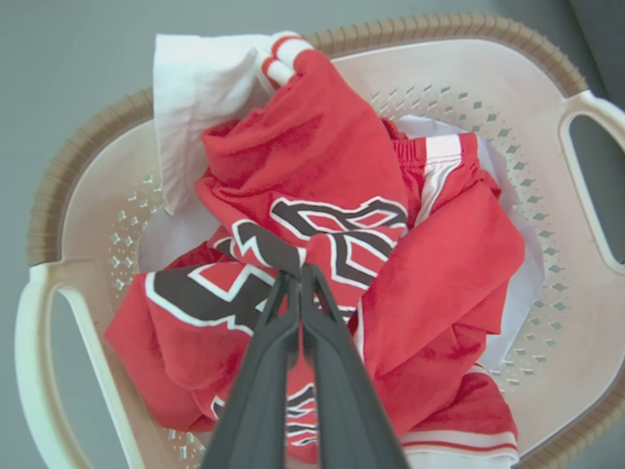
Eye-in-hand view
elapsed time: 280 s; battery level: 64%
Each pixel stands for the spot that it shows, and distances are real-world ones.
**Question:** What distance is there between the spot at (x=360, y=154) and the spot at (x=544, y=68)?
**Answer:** 13.1 cm

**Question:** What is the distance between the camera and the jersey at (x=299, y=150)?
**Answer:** 12.9 cm

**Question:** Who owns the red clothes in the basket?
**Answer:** I can't tell from the photo who owns them.

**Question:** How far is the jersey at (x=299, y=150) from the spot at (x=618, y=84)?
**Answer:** 37.9 cm

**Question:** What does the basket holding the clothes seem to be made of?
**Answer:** Molded plastic

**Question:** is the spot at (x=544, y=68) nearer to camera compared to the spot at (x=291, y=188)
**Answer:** no

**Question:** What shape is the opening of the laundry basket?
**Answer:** It is a rounded oval.

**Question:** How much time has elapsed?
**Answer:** The elapsed time is 280 seconds.

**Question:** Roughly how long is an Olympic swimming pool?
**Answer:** 50 meters

